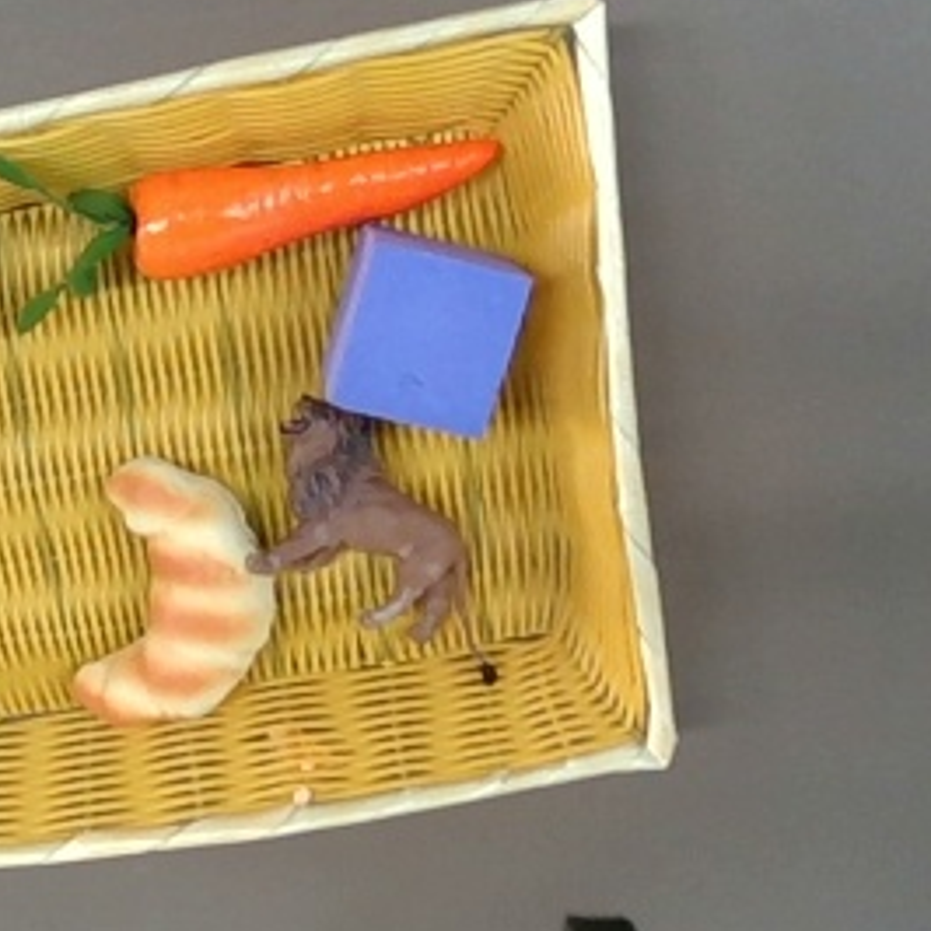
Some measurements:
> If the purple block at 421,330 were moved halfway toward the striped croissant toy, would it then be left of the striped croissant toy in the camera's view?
No
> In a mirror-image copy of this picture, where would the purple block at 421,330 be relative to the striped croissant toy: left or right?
Left
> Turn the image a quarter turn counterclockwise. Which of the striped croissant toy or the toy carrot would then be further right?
The striped croissant toy
